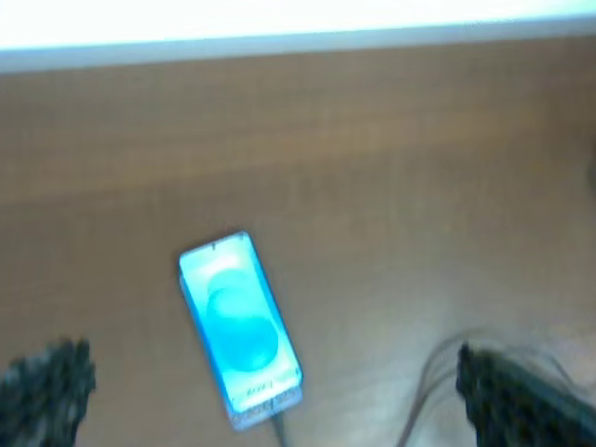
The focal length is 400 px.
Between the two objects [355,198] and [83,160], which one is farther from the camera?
[355,198]

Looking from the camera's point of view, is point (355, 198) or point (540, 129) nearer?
point (355, 198)

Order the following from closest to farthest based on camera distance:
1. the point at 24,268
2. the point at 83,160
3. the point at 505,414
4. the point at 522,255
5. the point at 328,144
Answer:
the point at 505,414
the point at 24,268
the point at 83,160
the point at 328,144
the point at 522,255

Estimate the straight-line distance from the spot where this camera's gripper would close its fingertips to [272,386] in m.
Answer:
0.31

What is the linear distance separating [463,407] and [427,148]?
0.29 m

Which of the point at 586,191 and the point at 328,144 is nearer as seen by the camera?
the point at 328,144

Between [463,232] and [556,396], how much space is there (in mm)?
426

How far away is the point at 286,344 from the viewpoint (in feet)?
1.28

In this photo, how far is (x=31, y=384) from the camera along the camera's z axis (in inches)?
2.83

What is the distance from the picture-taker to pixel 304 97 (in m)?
0.45

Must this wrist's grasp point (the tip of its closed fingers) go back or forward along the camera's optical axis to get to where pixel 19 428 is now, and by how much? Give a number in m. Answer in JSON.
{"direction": "back", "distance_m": 0.025}

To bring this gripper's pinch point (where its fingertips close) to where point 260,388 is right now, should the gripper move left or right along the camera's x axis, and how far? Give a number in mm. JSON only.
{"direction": "left", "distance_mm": 31}

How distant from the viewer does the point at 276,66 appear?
44.4 cm

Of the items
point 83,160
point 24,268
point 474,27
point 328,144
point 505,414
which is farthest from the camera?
point 474,27

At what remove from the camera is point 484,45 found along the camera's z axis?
1.719ft

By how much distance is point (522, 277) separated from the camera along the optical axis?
18.93 inches

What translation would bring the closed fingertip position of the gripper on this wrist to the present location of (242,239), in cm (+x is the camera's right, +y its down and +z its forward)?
(-5.0, -1.9, 29.9)

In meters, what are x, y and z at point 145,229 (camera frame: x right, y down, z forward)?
(-0.146, 0.005, 0.381)

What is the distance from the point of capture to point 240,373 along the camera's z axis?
0.37 meters

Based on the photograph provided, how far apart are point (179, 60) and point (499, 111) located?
390mm

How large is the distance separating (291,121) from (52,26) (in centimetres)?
24.4

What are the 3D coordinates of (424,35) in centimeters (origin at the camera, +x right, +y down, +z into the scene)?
(15.5, -23.3, 50.2)

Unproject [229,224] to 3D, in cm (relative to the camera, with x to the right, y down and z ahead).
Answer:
(-6.9, 0.1, 40.3)

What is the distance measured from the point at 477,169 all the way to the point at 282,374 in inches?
12.90

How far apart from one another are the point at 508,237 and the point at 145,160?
0.42 m

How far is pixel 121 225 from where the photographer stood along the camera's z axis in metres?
0.38

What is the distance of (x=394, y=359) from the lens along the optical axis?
424 millimetres
